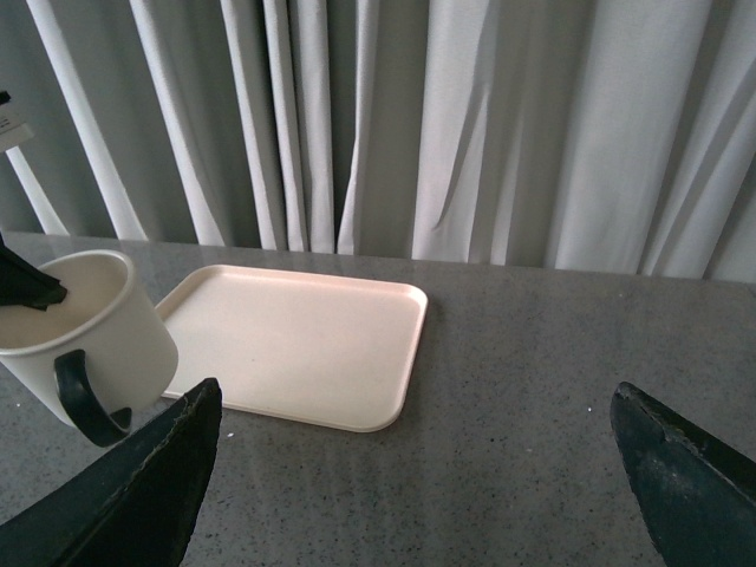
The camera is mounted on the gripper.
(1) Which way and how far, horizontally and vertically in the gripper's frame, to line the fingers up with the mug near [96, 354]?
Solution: 162 millimeters to the left, 88 millimeters down
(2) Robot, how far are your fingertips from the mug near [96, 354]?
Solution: 223 millimeters
